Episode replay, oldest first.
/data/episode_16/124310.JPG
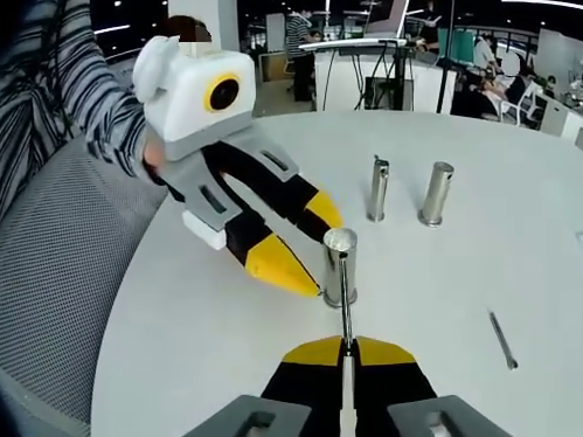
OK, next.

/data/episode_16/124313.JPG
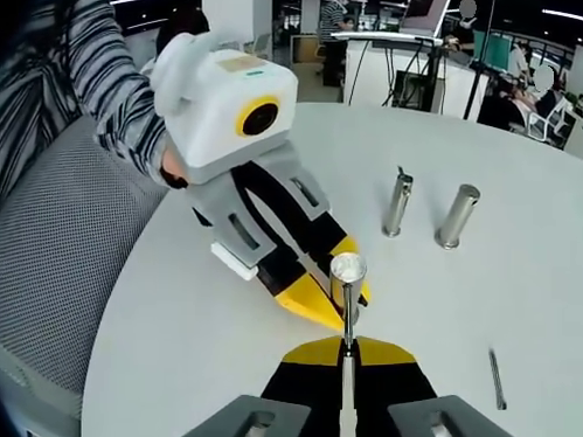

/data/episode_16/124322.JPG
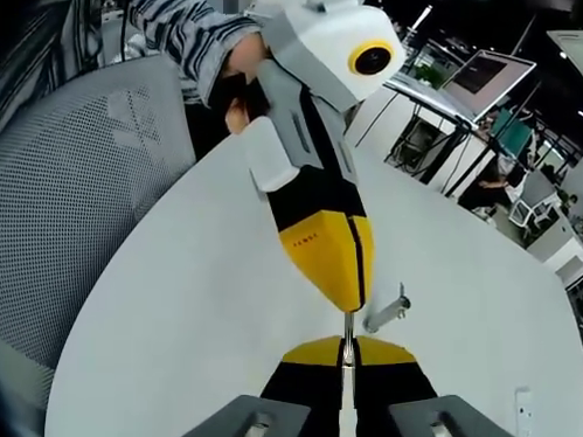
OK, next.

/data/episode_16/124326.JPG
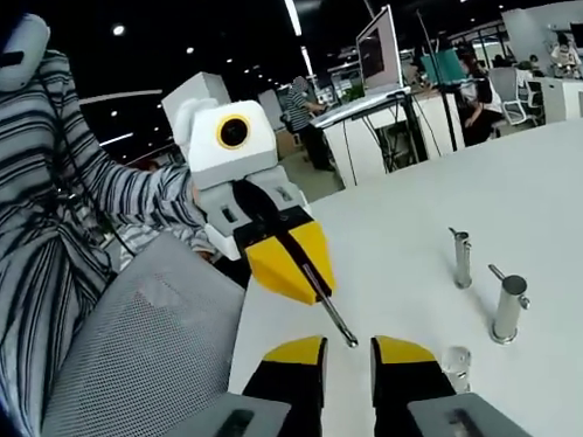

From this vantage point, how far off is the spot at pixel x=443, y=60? About 119.7cm
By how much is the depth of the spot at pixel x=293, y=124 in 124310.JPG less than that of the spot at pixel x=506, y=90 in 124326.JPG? 95.9cm
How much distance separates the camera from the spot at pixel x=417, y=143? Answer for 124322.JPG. About 230.5cm
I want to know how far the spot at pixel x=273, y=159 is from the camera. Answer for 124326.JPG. About 21.4cm
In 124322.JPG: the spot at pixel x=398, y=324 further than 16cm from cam Yes
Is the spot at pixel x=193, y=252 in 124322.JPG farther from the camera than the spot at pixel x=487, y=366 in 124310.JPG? Yes
